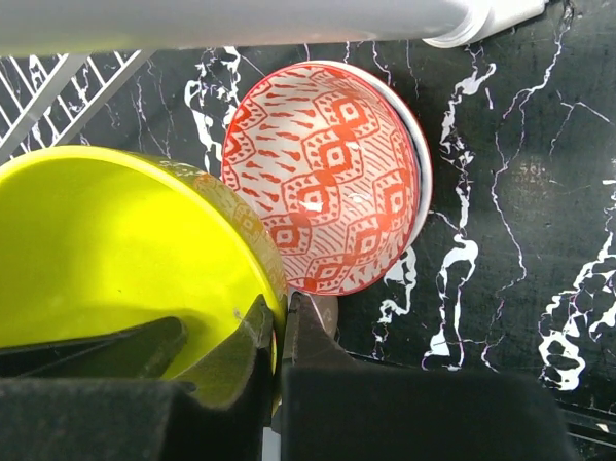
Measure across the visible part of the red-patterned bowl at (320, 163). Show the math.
Physical span: about 11.4 cm
Edge pixels: (265, 77), (388, 268)
Span in pixels = sqrt((388 - 265)^2 + (268 - 77)^2) = 227 px
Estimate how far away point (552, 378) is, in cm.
28.4
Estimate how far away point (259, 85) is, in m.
0.23
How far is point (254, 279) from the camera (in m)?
0.16
